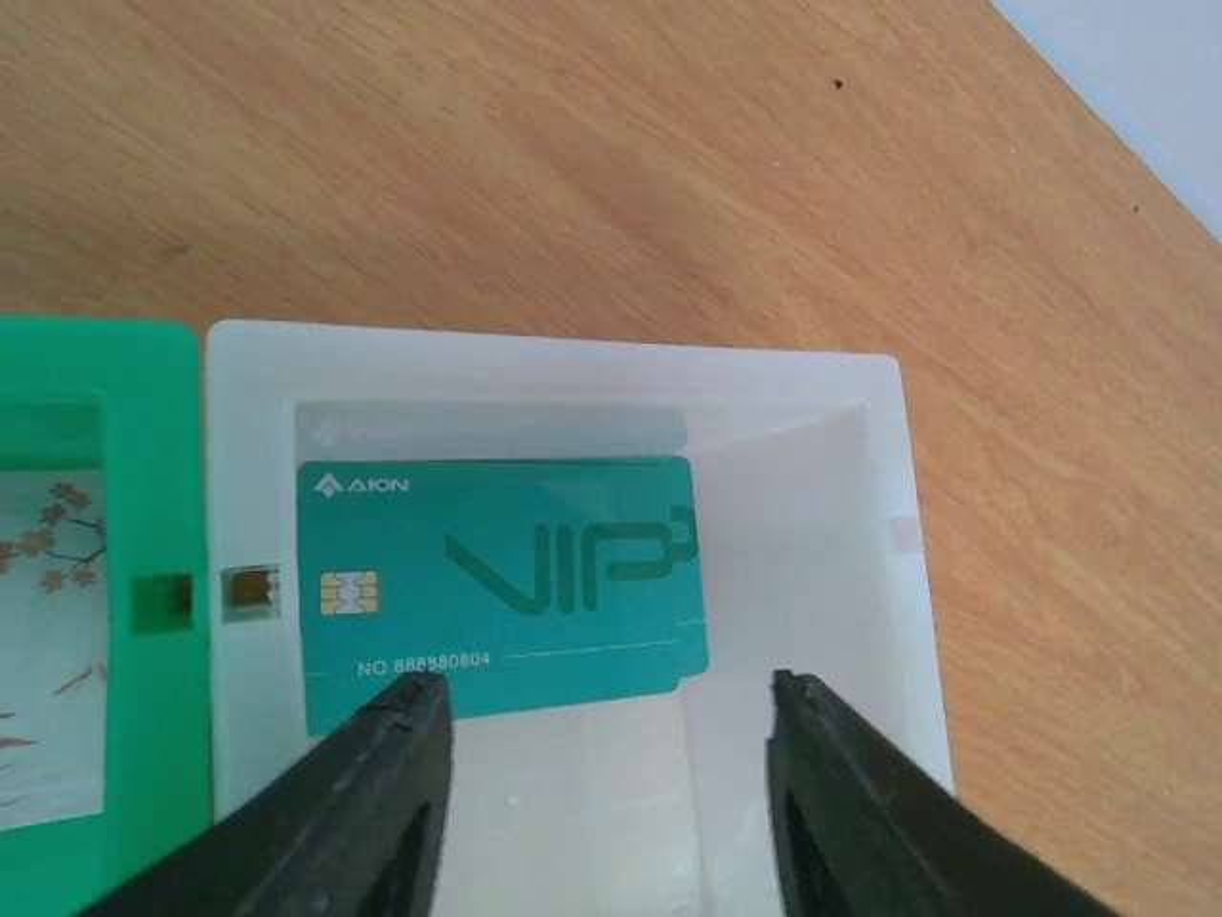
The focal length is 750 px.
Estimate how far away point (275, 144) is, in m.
0.179
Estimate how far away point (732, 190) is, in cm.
23.7
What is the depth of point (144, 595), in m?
0.088
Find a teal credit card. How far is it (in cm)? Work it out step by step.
Position in the image: (531, 581)
Endpoints: (490, 462), (509, 711)
Size in pixels = √((509 − 490)² + (711 − 462)²) = 250 px
Actual size ≈ 5.4 cm
Depth = focal length × actual size ÷ size in pixels = 750 × 5.4 ÷ 250 = 16.2 cm
